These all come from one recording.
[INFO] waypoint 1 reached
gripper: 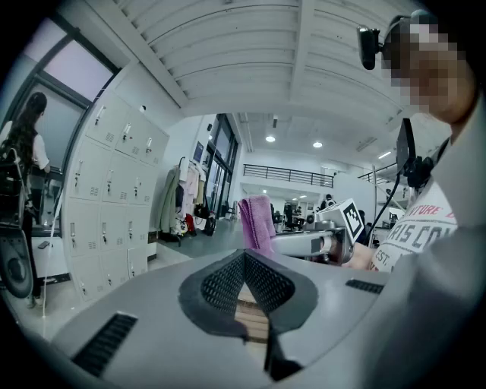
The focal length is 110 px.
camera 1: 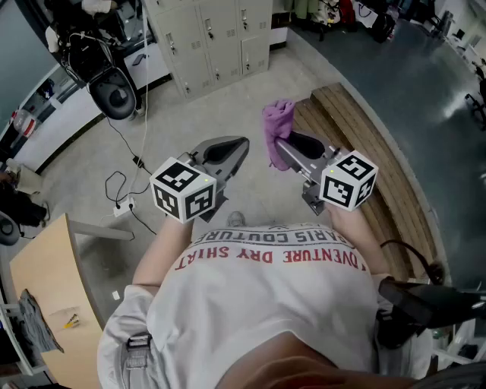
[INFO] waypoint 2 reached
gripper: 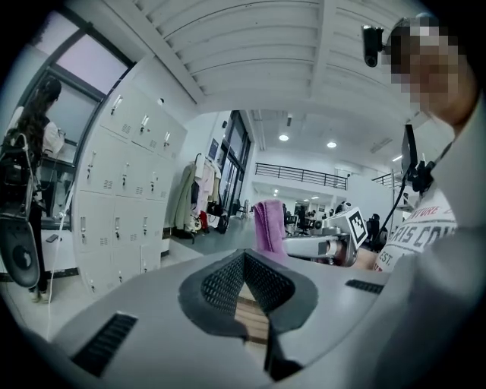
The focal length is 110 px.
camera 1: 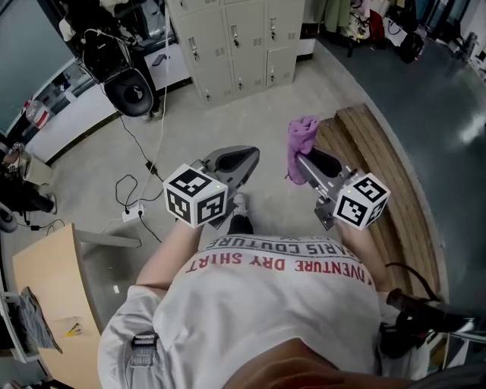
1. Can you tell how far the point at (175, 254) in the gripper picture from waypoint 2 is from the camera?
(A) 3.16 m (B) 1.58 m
B
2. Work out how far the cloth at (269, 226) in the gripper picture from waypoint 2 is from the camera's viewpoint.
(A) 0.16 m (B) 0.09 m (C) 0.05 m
A
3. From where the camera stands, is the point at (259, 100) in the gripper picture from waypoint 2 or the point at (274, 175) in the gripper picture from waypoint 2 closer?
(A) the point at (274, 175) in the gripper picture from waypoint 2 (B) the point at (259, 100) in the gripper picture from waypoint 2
B
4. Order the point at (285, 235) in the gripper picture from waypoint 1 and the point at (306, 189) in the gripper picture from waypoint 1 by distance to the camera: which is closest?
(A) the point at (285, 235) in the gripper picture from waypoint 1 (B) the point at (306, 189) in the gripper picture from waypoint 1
A
